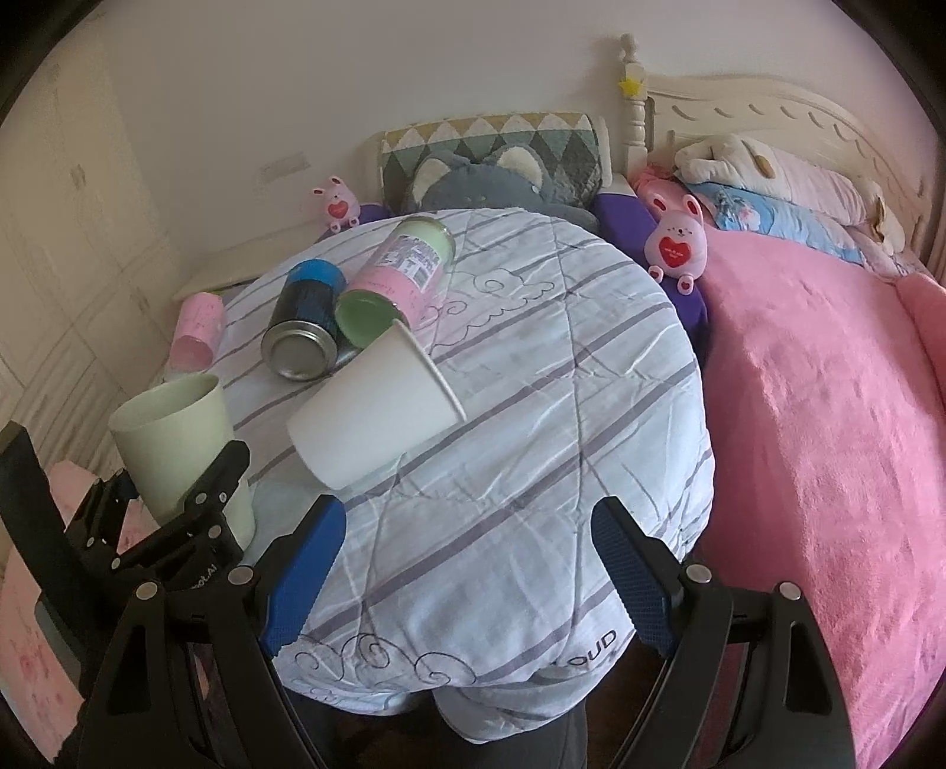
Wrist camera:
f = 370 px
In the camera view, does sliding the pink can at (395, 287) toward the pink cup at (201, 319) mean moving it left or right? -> left
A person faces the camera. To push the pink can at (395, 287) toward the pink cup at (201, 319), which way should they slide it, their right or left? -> right
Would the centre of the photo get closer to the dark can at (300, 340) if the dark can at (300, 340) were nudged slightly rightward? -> yes
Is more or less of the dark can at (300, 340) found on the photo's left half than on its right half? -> more
